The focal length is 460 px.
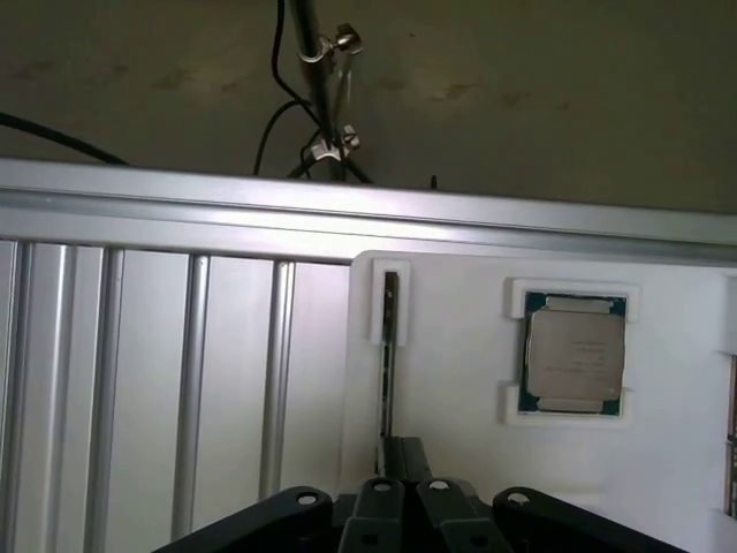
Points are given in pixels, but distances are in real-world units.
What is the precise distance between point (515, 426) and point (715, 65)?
54.55 inches

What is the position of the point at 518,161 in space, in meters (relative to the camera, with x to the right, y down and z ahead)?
(0.367, -0.291, 1.096)

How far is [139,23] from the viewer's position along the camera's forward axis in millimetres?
1071

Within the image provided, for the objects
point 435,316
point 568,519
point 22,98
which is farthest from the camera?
point 22,98

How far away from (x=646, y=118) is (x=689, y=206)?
0.802 feet

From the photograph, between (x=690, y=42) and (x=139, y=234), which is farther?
(x=690, y=42)

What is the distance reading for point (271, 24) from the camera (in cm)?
108.4

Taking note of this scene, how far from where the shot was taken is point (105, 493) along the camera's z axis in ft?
0.698

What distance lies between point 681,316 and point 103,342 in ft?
0.891

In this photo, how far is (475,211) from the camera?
0.217 metres

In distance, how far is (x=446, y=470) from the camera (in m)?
0.205

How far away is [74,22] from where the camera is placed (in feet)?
3.493

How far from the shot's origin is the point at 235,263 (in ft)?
0.702

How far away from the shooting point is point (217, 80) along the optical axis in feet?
3.520

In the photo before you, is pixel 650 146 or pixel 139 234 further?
pixel 650 146

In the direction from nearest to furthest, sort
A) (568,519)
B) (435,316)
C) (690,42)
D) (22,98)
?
(568,519) → (435,316) → (22,98) → (690,42)

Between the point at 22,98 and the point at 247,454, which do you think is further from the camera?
the point at 22,98

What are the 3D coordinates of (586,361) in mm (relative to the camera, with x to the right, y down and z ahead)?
(94, 34, 194)

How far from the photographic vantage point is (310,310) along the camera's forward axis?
0.704 feet

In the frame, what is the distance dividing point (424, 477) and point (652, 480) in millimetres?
151

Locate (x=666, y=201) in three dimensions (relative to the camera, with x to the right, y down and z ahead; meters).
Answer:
(0.736, -0.199, 1.106)

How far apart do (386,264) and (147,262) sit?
0.377 ft

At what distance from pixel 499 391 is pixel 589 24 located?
49.37 inches
